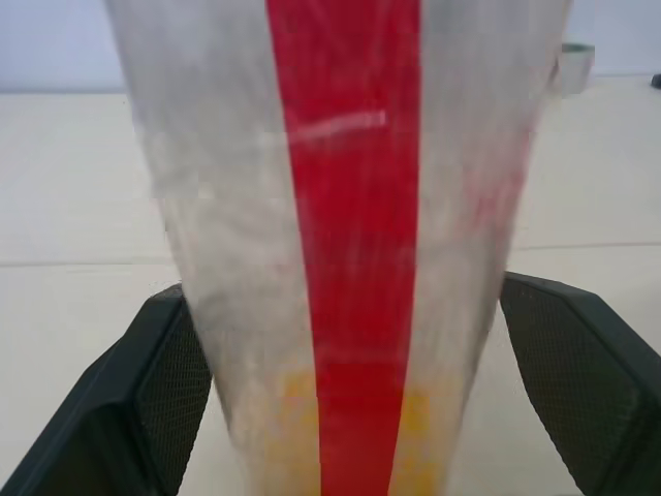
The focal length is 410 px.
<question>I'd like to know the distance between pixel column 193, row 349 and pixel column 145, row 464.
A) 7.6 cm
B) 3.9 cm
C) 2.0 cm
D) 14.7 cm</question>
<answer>C) 2.0 cm</answer>
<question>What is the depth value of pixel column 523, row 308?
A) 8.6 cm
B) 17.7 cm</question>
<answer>A) 8.6 cm</answer>
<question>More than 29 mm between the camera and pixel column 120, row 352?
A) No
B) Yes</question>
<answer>B) Yes</answer>
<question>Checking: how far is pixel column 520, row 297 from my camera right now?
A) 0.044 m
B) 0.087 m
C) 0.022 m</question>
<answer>B) 0.087 m</answer>
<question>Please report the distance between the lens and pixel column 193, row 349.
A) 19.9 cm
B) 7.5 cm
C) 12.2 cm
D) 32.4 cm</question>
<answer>B) 7.5 cm</answer>
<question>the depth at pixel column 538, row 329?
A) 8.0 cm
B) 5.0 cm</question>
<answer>A) 8.0 cm</answer>
